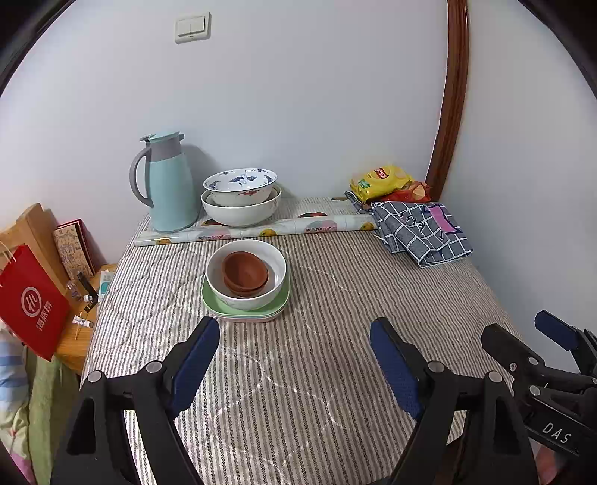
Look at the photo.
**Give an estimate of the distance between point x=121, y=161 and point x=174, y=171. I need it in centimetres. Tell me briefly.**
Measured point to point, point x=121, y=161 and point x=174, y=171 are 24.2 cm apart.

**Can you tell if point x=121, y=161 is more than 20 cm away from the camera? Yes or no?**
yes

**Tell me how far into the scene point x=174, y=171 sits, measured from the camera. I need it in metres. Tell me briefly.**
Along the camera's viewing axis, point x=174, y=171 is 0.443 m out.

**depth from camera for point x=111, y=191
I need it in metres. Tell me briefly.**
The distance between the lens and point x=111, y=191 is 0.515 m.

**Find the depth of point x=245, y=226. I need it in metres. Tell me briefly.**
Point x=245, y=226 has a depth from the camera of 0.515 m.

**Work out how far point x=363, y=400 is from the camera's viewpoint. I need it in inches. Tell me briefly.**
Relative to the camera, point x=363, y=400 sits at a depth of 10.4 in.

